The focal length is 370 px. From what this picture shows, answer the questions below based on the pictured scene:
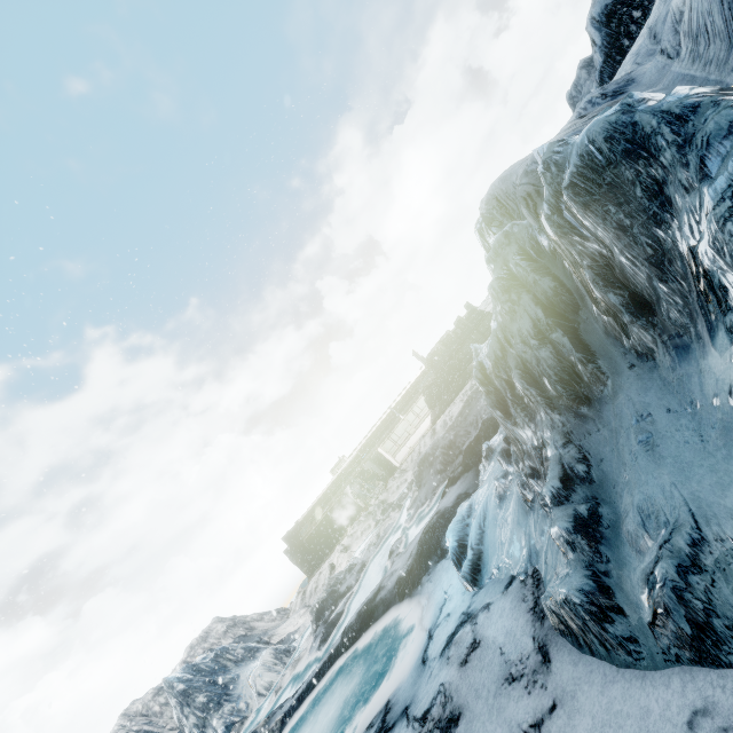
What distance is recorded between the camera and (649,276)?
3795 millimetres

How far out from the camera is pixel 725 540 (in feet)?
10.4

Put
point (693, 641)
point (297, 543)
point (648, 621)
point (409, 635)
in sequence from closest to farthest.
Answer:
point (693, 641)
point (648, 621)
point (409, 635)
point (297, 543)

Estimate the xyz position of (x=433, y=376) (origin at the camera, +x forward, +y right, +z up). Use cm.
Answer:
(3831, 700, -102)

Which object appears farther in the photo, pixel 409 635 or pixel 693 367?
pixel 409 635

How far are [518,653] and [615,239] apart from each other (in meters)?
5.74

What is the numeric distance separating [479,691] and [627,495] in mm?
3912

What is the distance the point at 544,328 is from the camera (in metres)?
5.39

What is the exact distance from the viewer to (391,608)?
41.1 feet

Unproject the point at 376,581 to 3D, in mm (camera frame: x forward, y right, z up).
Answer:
(18422, 489, -10794)

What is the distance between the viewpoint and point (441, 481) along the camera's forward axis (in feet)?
63.3

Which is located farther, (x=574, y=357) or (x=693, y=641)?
(x=574, y=357)

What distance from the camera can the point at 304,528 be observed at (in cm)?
3788

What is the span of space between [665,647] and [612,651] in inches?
26.2

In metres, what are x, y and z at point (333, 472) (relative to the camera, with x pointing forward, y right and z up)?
(43.06, -3.84, -12.45)

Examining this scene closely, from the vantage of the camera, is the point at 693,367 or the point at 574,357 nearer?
the point at 693,367

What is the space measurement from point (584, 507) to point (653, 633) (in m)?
1.26

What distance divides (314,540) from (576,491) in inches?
1437

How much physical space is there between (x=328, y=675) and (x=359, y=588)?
6284 millimetres

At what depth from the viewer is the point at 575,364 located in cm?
494

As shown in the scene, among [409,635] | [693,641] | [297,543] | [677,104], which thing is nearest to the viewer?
[677,104]

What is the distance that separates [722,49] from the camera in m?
4.80

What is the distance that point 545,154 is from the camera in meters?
4.56
